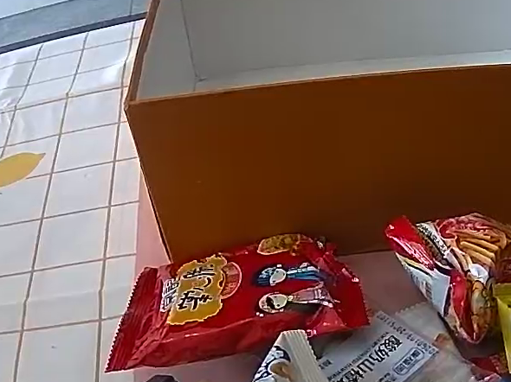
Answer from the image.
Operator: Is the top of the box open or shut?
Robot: The top of the box is open.
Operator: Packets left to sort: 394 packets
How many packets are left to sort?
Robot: There are 394 packets left to sort.
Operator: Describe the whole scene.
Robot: An orange-brown box with a pale interior stands on a surface with a white cover patterned with a grid of lines. In front of it lie several wrapped snack packets, including a red one with cartoon figures and a white one with dark printed characters.
Operator: What's your best estimate of how long the red packet seen at (242,298) is? (in m) Number only.
Robot: 0.123
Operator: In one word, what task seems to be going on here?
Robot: Packing
